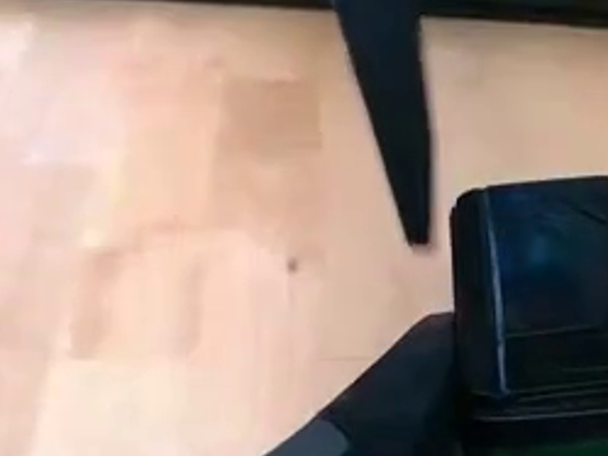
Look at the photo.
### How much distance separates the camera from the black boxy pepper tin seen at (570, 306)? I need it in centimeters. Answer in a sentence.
The distance from the camera to the black boxy pepper tin seen at (570, 306) is 9.3 centimeters.

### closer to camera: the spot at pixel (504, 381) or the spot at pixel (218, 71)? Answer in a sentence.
Measured from the camera, the closer of the spot at pixel (504, 381) and the spot at pixel (218, 71) is the spot at pixel (504, 381).

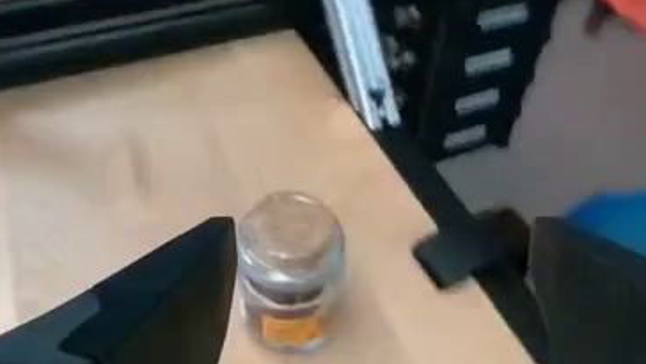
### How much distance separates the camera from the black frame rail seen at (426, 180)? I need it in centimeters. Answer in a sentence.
The distance from the camera to the black frame rail seen at (426, 180) is 29.8 centimeters.

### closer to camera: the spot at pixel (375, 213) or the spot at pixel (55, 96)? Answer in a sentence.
Measured from the camera, the closer of the spot at pixel (375, 213) and the spot at pixel (55, 96) is the spot at pixel (375, 213).

